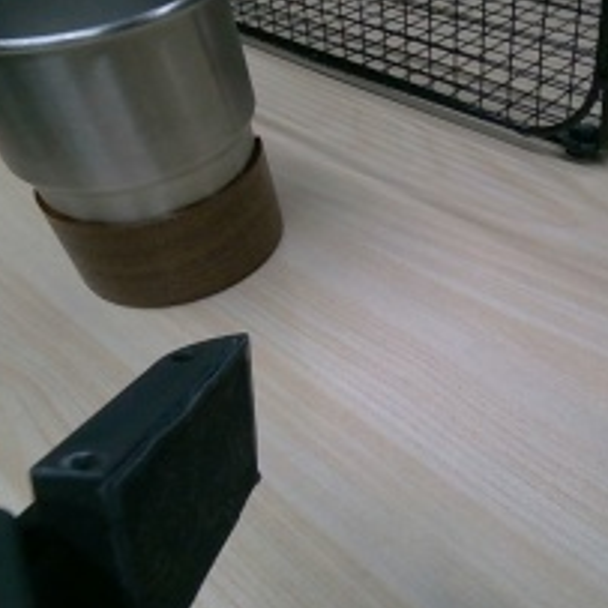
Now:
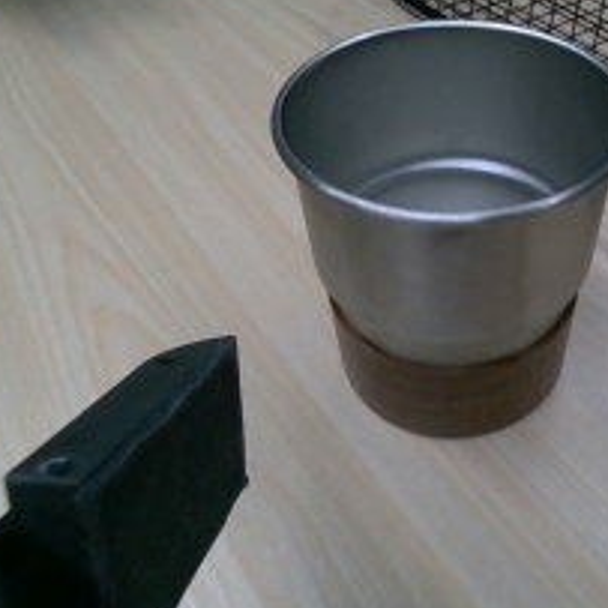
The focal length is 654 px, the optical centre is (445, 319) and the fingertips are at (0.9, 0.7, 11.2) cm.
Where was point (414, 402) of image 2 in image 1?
[123, 269]
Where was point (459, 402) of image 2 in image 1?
[161, 258]
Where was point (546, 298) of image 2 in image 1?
[207, 124]
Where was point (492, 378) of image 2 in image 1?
[186, 226]
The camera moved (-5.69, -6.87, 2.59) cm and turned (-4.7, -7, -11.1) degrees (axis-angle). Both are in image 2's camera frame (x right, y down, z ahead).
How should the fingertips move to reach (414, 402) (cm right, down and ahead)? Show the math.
Same point in image 1: (123, 269)
Lens distortion: small
Without the rotation = (123, 269) rotated by (4.7, 7, 11.1) degrees = (233, 167)
Parallax in y = 167 − 402 = -235 px
Pixels from centre = 167 − 319 = -152 px
Depth = (focal length × move down − pixels from centre × move ahead) ÷ parallax = (654 × (-6.87) − (-152) × 2.59) ÷ (-235) = (-4492.98 − (-393.68)) ÷ (-235) = -4099.3 ÷ (-235) = 17.4 cm
Right of the camera = (x − centre x) × depth ÷ focal length = (414 − 445) × 17.4 ÷ 654 = -0.8 cm
Down from the camera = (y − centre y) × depth ÷ focal length = (402 − 319) × 17.4 ÷ 654 = 2.2 cm
From the fingertips = (right, down, depth) − fingertips = (-0.8, 2.2, 17.4) − (0.9, 0.7, 11.2) = (-1.7, 1.5, 6.2) cm
If I closed now, would that point be between the fingertips? no
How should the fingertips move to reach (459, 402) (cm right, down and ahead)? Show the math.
Same point in image 1: (161, 258)
Lens distortion: small
Without the rotation = (161, 258) rotated by (4.7, 7, 11.1) degrees = (269, 163)
Parallax in y = 163 − 402 = -239 px
Pixels from centre = 163 − 319 = -156 px
Depth = (focal length × move down − pixels from centre × move ahead) ÷ parallax = (654 × (-6.87) − (-156) × 2.59) ÷ (-239) = (-4492.98 − (-404.04)) ÷ (-239) = -4088.94 ÷ (-239) = 17.1 cm
Right of the camera = (x − centre x) × depth ÷ focal length = (459 − 445) × 17.1 ÷ 654 = 0.4 cm
Down from the camera = (y − centre y) × depth ÷ focal length = (402 − 319) × 17.1 ÷ 654 = 2.2 cm
From the fingertips = (right, down, depth) − fingertips = (0.4, 2.2, 17.1) − (0.9, 0.7, 11.2) = (-0.5, 1.5, 5.9) cm
If I closed now, would that point be between the fingertips? no
